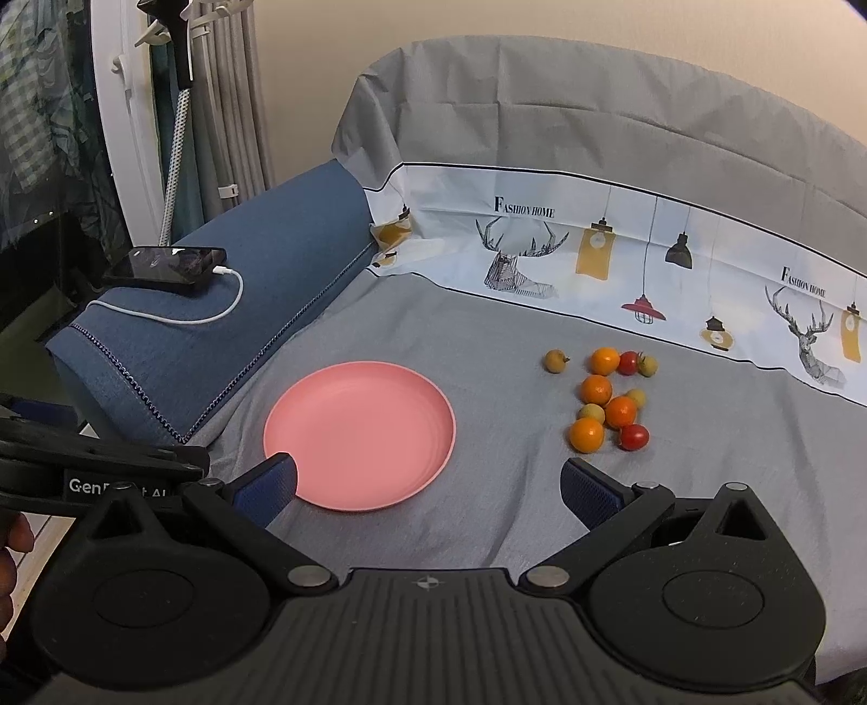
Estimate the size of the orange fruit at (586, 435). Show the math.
Physical size ~ 3.7 cm
Edges: (586, 417), (586, 453)
Size in the image = 453 - 417 = 36 px
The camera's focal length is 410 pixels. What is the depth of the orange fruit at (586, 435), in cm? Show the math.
Distance from the camera = focal length * physical size / size in the image = 410 * 3.7 / 36 = 42.1 cm
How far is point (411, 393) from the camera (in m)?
0.456
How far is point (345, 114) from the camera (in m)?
0.696
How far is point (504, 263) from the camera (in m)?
0.681
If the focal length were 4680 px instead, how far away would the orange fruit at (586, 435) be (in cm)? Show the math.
Distance from the camera = focal length * physical size / size in the image = 4680 * 3.7 / 36 = 481.0 cm
